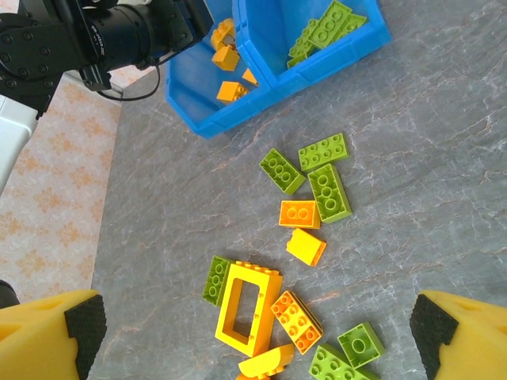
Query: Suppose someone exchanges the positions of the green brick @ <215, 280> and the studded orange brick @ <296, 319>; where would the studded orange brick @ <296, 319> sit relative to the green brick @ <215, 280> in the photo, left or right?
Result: Left
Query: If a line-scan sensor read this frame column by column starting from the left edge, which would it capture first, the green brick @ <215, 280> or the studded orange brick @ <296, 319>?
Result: The green brick
